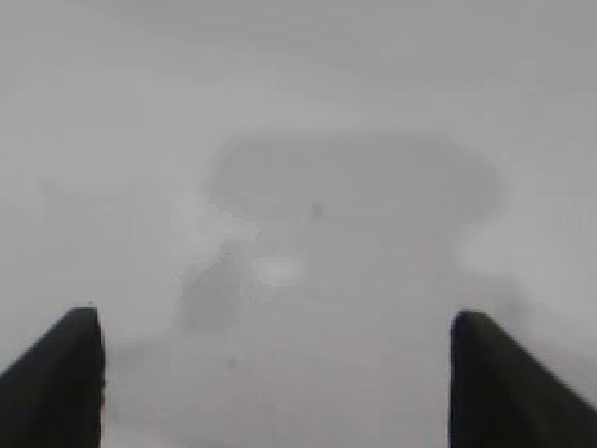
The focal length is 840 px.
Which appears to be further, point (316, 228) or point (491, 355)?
point (316, 228)

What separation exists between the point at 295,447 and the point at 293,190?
0.069 meters

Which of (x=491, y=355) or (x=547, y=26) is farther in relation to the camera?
(x=547, y=26)

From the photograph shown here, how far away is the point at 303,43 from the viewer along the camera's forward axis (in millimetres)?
244

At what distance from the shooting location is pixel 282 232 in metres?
0.232

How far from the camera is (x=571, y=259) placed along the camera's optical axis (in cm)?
23.0

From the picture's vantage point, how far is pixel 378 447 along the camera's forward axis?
9.01 inches

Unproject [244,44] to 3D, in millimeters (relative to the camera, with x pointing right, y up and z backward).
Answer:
(-16, 53, -244)

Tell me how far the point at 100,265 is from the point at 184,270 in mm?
24

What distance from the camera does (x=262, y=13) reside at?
246mm

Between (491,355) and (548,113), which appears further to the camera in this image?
(548,113)

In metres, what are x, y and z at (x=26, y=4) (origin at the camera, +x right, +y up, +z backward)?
(-0.083, 0.067, -0.250)

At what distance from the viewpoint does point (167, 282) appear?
0.765 ft

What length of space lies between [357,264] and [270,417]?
0.155 ft

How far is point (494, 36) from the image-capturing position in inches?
9.56

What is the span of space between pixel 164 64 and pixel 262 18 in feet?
0.106

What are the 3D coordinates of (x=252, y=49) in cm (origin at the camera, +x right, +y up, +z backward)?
(-1.4, 5.1, -24.4)

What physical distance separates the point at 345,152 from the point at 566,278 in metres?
0.068

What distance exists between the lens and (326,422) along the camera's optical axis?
0.230 metres

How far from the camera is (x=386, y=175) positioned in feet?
0.770
